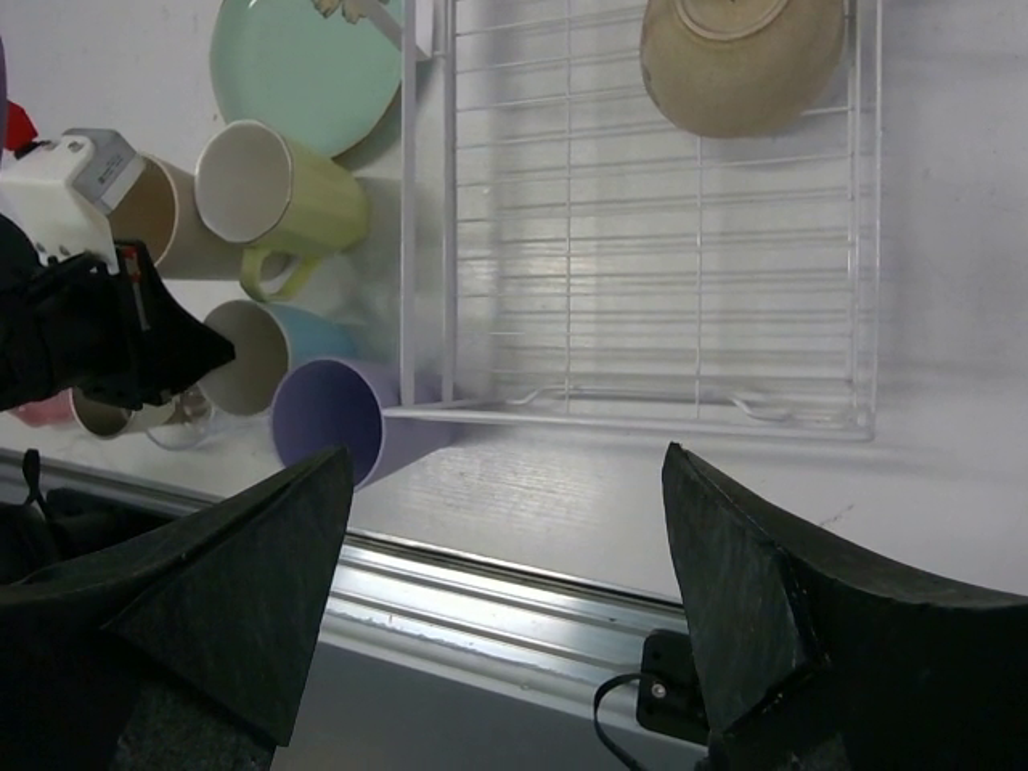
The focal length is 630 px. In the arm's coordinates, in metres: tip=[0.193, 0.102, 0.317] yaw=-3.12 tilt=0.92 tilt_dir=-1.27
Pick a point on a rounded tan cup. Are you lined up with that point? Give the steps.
Rounded tan cup: at (733, 68)
Where the gripper would land if lowered straight down: (676, 406)
Offset right in the picture ≈ 0.043 m
Offset up in the picture ≈ 0.183 m
Picture right, in the arm's axes = (cos(yaw), sin(yaw)) = (cos(-3.12), sin(-3.12)) = (-1.000, -0.022)
Picture up, in the arm's axes = (-sin(yaw), cos(yaw)) = (0.022, -1.000)
Move = offset right × picture right + offset up × picture up = 0.043 × (-1.000, -0.022) + 0.183 × (0.022, -1.000) = (-0.039, -0.184) m
Goal = tip + move = (0.193, 0.102) + (-0.039, -0.184) = (0.154, -0.082) m
Distance to move = √((-0.039)² + (-0.184)²) = 0.188 m
Lined up (within 0.02 m)? 0.188 ≥ 0.02, so no
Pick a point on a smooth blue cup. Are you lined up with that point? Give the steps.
Smooth blue cup: at (277, 338)
Where the gripper would land if lowered straight down: (676, 406)
Offset right in the picture ≈ -0.279 m
Offset up in the picture ≈ 0.049 m
Picture right, in the arm's axes = (cos(yaw), sin(yaw)) = (cos(-3.12), sin(-3.12)) = (-1.000, -0.022)
Picture up, in the arm's axes = (-sin(yaw), cos(yaw)) = (0.022, -1.000)
Move = offset right × picture right + offset up × picture up = -0.279 × (-1.000, -0.022) + 0.049 × (0.022, -1.000) = (0.280, -0.043) m
Goal = tip + move = (0.193, 0.102) + (0.280, -0.043) = (0.473, 0.059) m
Distance to move = √(0.280² + (-0.043)²) = 0.283 m
Lined up (within 0.02 m)? 0.283 ≥ 0.02, so no
